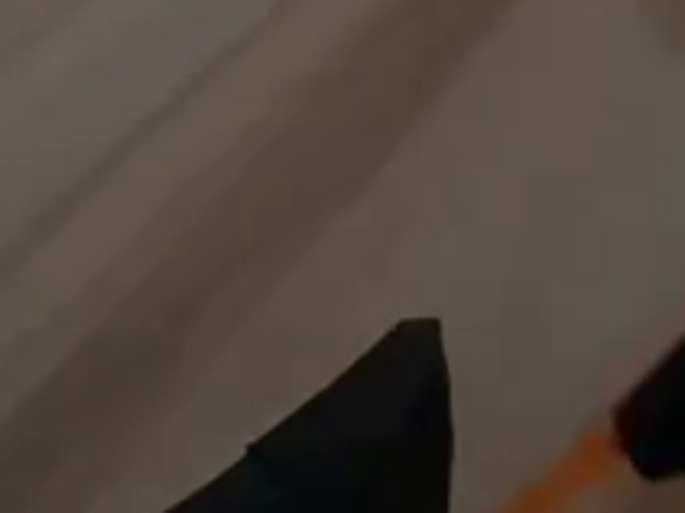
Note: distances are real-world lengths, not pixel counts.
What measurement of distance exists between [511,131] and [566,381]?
78 millimetres

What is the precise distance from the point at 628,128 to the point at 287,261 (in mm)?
127

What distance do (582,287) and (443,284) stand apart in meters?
0.045

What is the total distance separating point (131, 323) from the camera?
254 mm

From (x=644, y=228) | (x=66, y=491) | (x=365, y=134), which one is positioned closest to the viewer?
(x=66, y=491)

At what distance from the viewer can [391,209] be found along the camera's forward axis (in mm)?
289

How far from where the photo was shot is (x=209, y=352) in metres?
0.257

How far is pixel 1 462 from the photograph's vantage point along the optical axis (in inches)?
9.21

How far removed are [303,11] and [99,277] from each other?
0.100 metres

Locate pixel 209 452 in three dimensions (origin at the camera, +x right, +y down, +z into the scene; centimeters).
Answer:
(-2.9, 4.4, 24.8)

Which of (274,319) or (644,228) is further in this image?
(644,228)

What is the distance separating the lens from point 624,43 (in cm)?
34.5

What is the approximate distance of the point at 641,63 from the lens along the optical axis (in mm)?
344

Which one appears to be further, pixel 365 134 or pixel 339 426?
pixel 365 134

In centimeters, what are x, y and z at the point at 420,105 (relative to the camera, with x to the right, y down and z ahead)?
(2.3, -4.4, 30.5)

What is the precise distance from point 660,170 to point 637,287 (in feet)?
0.148

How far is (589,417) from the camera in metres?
0.284

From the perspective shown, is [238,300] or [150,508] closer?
[150,508]

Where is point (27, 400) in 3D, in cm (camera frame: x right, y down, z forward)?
(-6.6, 3.1, 24.0)

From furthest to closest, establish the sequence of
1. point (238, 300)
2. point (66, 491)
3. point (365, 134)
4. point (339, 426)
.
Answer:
point (365, 134)
point (238, 300)
point (66, 491)
point (339, 426)

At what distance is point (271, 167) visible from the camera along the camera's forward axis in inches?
11.08

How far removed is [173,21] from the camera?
0.289 meters

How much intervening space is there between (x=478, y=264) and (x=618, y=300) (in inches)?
1.81
